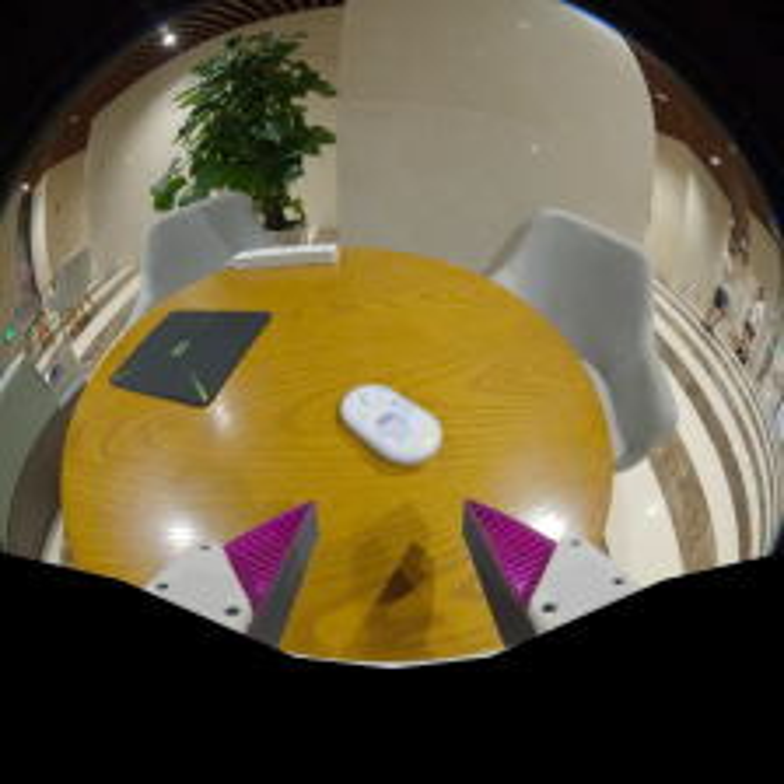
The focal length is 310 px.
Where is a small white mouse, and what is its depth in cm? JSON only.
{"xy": [383, 418], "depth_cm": 27.7}
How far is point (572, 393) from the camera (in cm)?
34.0
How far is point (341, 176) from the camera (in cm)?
82.9
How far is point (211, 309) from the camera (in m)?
0.460
